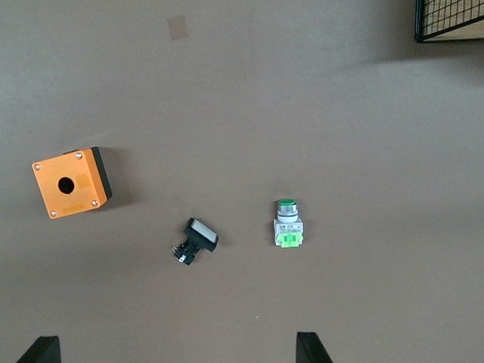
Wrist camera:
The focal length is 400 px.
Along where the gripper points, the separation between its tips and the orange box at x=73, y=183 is 355 millimetres.
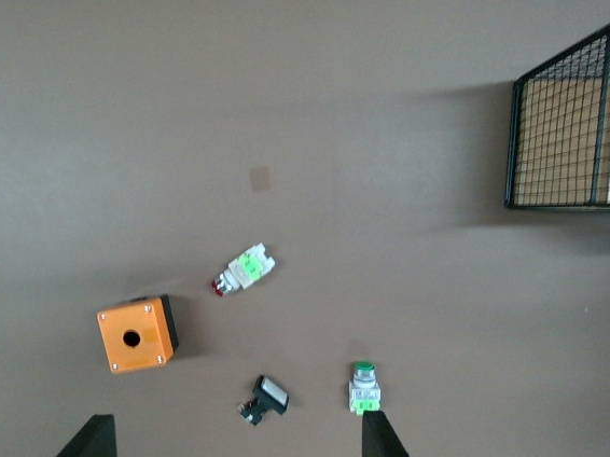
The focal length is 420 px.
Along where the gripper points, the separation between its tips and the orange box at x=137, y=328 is 332 millimetres.
